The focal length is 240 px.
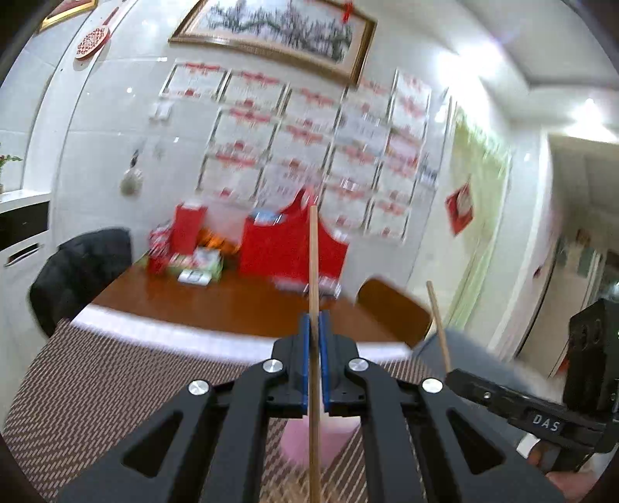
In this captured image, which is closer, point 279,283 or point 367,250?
point 279,283

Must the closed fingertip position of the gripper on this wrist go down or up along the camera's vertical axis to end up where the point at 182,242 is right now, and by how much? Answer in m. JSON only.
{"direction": "up", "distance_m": 0.097}

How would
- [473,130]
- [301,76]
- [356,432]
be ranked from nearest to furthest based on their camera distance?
1. [356,432]
2. [301,76]
3. [473,130]

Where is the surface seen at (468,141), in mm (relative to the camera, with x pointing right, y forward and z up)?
(1112, 1264, 826)

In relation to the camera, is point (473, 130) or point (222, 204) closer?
point (222, 204)

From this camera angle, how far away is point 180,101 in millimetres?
746

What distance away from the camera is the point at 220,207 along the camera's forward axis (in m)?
0.951

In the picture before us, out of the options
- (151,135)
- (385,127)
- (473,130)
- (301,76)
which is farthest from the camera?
(473,130)

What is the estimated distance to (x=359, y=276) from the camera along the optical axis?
1.266 meters

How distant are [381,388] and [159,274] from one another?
0.755 m

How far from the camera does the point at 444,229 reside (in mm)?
1526

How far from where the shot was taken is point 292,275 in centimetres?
92.3

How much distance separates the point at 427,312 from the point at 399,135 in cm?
92.5

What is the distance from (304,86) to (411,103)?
2.078 feet

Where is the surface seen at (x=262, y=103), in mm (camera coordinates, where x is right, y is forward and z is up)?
(-215, 865, 678)

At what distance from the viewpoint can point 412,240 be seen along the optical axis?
4.339 feet

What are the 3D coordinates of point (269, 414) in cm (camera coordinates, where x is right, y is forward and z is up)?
(-1.4, 6.6, -5.2)

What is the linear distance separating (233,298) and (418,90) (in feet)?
4.815

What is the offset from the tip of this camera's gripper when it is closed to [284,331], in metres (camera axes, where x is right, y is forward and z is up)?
(-0.067, 0.447, -0.147)

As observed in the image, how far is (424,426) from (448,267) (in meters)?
1.926

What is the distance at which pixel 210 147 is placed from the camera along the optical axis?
33.93 inches

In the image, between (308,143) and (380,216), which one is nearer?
(308,143)

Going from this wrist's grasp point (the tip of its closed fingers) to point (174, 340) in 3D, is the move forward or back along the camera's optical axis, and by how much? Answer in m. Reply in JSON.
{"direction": "forward", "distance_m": 0.264}

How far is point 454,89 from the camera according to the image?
112.4 centimetres

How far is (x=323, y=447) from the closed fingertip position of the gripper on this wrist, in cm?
19.9

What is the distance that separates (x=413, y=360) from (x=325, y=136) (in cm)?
96.9

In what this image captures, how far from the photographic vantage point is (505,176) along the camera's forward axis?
1502mm
